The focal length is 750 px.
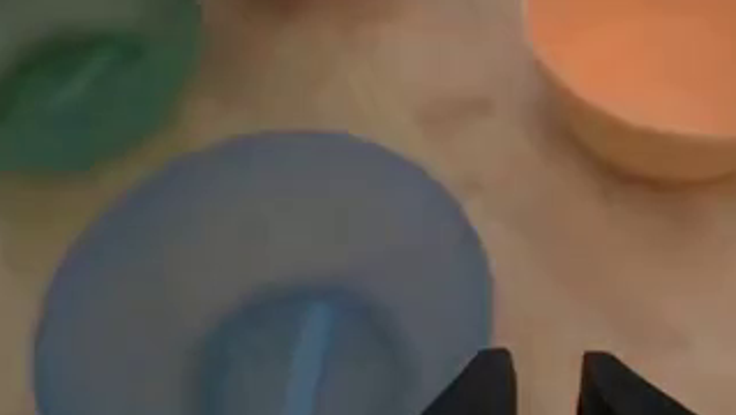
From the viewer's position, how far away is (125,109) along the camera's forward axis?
0.400m

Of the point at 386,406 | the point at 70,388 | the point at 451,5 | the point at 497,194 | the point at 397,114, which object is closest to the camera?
the point at 70,388

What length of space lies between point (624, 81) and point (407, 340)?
200 millimetres

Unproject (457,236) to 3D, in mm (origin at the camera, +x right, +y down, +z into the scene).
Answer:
(38, 12, 313)

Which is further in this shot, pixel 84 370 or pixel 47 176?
pixel 47 176

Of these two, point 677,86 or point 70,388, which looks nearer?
point 70,388

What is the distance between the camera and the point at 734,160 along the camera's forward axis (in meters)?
0.340

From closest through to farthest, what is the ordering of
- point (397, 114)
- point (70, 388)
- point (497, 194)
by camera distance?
1. point (70, 388)
2. point (497, 194)
3. point (397, 114)

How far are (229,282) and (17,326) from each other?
104 mm

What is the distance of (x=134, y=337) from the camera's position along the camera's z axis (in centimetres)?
32.9

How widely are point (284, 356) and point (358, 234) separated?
6.5 cm

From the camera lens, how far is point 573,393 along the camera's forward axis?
1.052ft

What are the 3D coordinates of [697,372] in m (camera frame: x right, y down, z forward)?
(0.149, 0.074, 0.319)

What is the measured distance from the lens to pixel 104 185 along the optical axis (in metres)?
0.421

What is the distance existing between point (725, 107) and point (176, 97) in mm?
309

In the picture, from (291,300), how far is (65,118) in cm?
14.3

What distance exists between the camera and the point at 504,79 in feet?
1.418

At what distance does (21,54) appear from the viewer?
1.535ft

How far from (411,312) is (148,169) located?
173 mm

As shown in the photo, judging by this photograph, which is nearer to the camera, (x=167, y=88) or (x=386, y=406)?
(x=386, y=406)

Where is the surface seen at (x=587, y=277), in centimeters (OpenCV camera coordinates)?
(10.6, 3.4, 35.2)

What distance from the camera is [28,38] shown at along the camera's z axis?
0.470 m

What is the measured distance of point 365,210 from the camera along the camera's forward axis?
346mm
